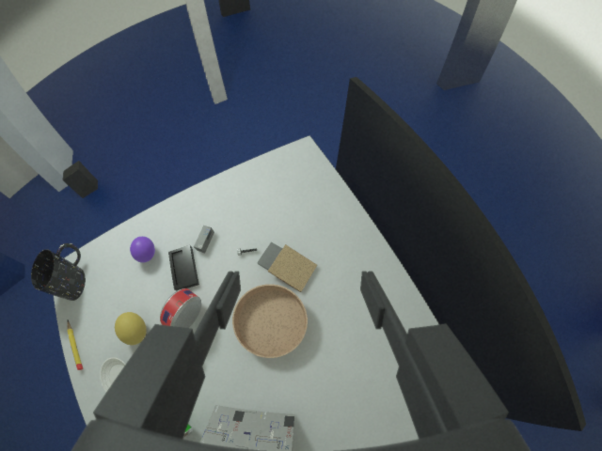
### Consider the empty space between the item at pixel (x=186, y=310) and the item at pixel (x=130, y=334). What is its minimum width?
~5.2 cm

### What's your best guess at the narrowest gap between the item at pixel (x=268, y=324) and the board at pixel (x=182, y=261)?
~9.8 cm

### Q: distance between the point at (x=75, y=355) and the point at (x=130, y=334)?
~21.3 cm

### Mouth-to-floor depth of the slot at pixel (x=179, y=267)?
~0.6 cm

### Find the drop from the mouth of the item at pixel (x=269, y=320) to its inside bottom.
~3.0 cm

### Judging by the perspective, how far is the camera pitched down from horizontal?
~65 degrees

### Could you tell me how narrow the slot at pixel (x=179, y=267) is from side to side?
~2.6 cm

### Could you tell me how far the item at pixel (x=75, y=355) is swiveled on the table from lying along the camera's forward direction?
~29 degrees

